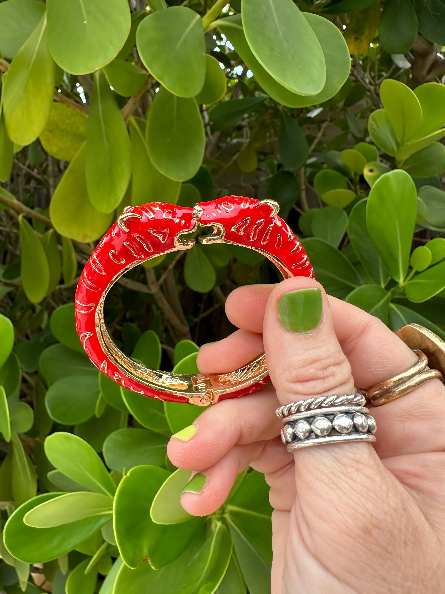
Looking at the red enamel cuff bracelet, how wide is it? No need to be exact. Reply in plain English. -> That'd be about 7 cm.
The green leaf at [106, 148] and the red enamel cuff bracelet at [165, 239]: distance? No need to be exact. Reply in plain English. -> Close to 6 cm.
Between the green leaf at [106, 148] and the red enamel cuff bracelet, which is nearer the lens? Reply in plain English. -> The nearer one is the red enamel cuff bracelet.
